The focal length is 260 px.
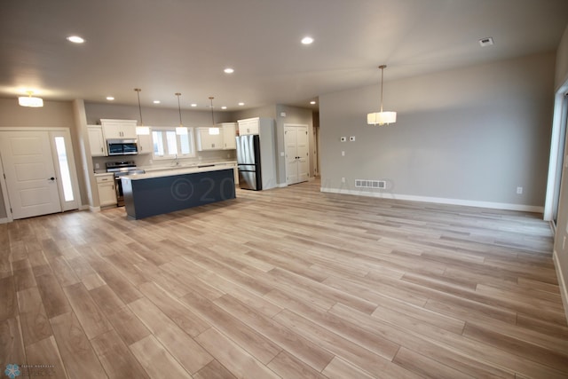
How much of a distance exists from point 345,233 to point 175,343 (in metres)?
2.89

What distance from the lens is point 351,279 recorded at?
281 centimetres

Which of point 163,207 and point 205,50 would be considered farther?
point 163,207

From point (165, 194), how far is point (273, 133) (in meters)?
4.25

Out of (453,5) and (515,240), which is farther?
(515,240)

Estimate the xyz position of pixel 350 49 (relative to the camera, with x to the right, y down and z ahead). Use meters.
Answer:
(0.97, -2.07, 3.77)

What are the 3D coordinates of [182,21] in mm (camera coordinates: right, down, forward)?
(-1095, -1807, 2760)

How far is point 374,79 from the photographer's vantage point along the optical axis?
580cm

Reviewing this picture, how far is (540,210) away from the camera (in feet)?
15.7

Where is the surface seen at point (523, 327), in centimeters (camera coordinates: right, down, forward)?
(188, 108, 202)

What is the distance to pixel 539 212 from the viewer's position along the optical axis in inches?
189

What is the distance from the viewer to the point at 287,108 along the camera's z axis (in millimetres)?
9023

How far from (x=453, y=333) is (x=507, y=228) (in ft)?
10.1

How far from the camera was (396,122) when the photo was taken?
614 centimetres

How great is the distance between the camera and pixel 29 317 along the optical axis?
242 centimetres

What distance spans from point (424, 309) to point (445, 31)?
337 cm

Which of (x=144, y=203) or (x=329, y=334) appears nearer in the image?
(x=329, y=334)

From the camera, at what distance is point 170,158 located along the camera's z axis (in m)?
8.70

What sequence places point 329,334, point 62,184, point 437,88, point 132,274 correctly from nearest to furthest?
point 329,334
point 132,274
point 437,88
point 62,184

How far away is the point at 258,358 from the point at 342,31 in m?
3.53

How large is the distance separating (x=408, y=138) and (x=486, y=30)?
9.24 feet

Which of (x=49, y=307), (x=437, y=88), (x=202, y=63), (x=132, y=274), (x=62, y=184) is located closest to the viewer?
(x=49, y=307)

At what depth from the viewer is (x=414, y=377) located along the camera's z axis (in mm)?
1621
